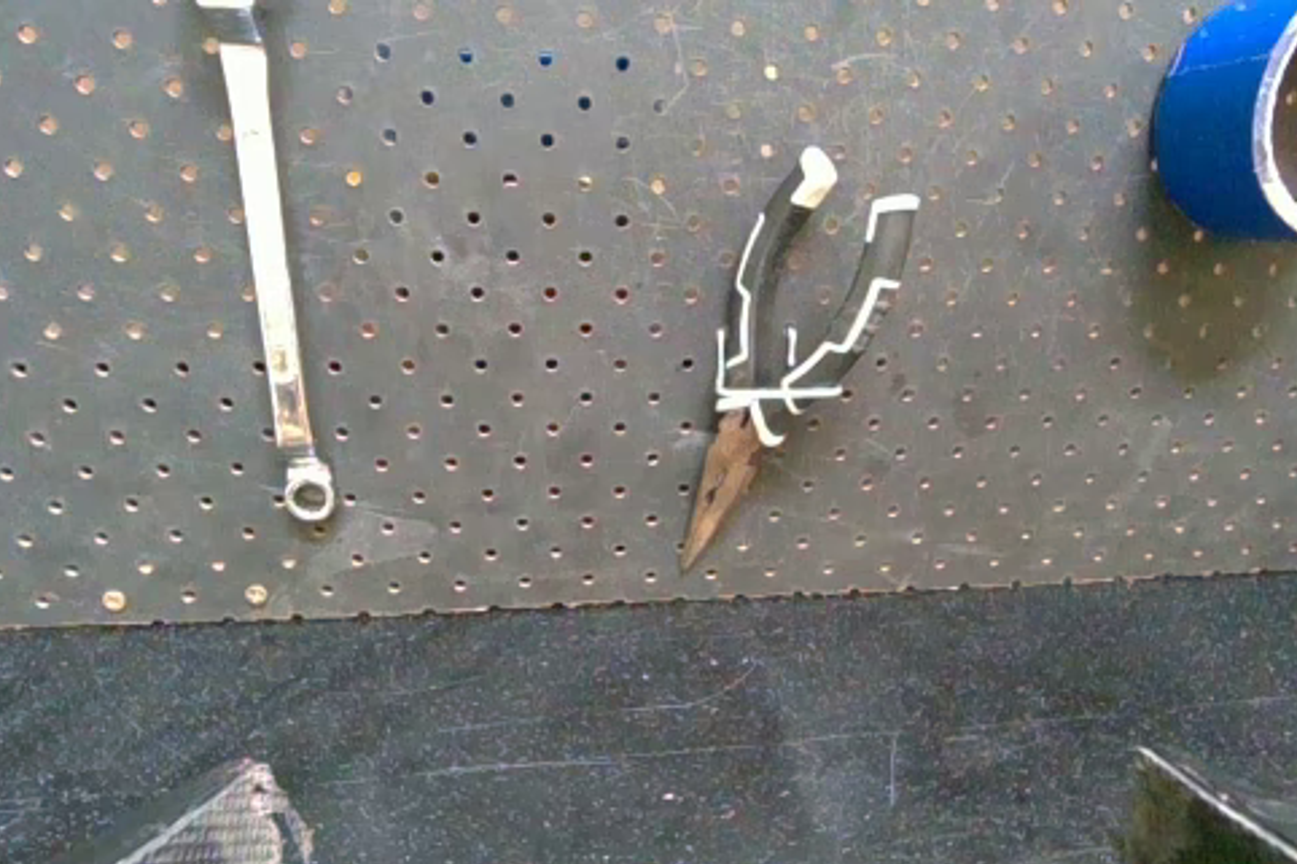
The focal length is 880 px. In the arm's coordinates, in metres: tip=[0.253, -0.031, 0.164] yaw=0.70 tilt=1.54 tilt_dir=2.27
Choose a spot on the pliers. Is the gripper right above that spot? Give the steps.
Pliers: pixel (770, 380)
Going straight down, the gripper lands: below the picture
Gap right in the picture ~ 0.024 m
Gap up in the picture ~ 0.247 m
Picture right, in the arm's axes = (cos(yaw), sin(yaw)) = (cos(0.70), sin(0.70)) = (0.765, 0.644)
Picture up, in the arm's axes = (-sin(yaw), cos(yaw)) = (-0.644, 0.765)
Move = gap right * picture right + gap up * picture up = 0.024 * (0.765, 0.644) + 0.247 * (-0.644, 0.765) = (-0.141, 0.204) m
Target = tip + move = (0.253, -0.031) + (-0.141, 0.204) = (0.112, 0.173) m
Length of the move = sqrt((-0.141)**2 + 0.204**2) = 0.248 m
Lined up (within 0.02 m)? 0.248 >= 0.02, so no
